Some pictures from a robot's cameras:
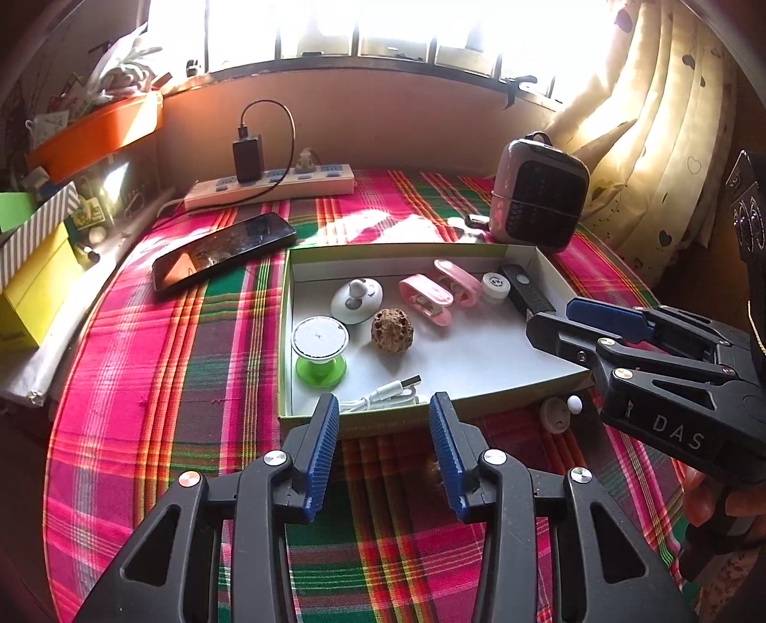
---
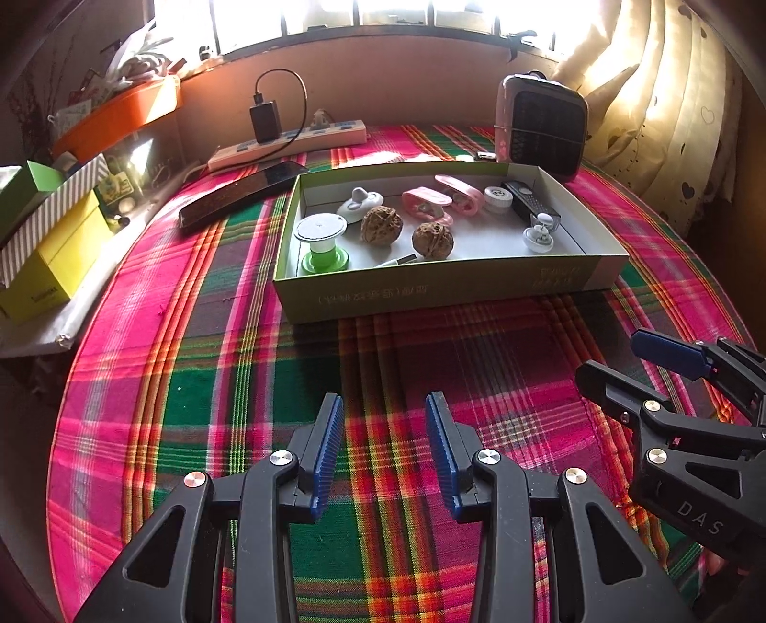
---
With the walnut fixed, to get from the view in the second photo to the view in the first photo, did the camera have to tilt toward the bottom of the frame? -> no
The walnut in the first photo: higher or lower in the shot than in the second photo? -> lower
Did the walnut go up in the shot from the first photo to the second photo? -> yes
